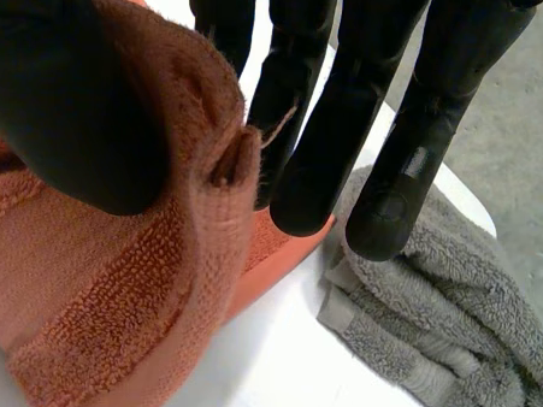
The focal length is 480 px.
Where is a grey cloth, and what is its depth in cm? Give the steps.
Pixel: (441, 319)
Endpoints: (410, 392), (510, 274)
Span in the image = √((510 - 410)² + (392 - 274)²) = 155 px
True span ≈ 9.4 cm
Depth = focal length × true span / span in the image = 480 × 9.4 / 155 = 29.1 cm
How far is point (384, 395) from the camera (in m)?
0.294
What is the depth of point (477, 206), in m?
0.637
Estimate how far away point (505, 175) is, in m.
0.631
